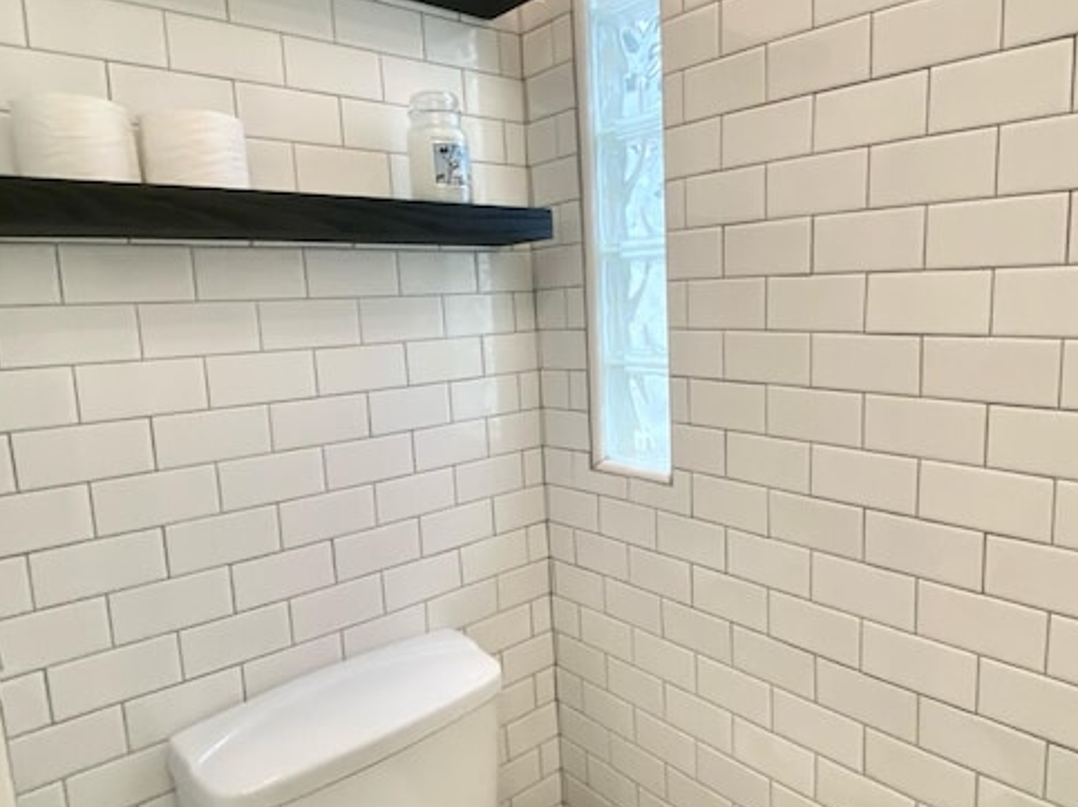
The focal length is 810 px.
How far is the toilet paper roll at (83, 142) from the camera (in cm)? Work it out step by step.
Edge pixels: (11, 137), (136, 137)
True span ≈ 15.7 cm
Span in the image = 136 − 11 = 125 px
Distance = focal length × true span / span in the image = 810 × 15.7 / 125 = 101.7 cm
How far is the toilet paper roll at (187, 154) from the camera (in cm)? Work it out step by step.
Edge pixels: (140, 150), (247, 150)
True span ≈ 14.7 cm
Span in the image = 247 − 140 = 107 px
Distance = focal length × true span / span in the image = 810 × 14.7 / 107 = 111.3 cm
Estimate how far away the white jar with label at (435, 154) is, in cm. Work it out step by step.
Edge pixels: (434, 91), (442, 202)
True span ≈ 19.1 cm
Span in the image = √((442 − 434)² + (202 − 91)²) = 111 px
Distance = focal length × true span / span in the image = 810 × 19.1 / 111 = 139.4 cm
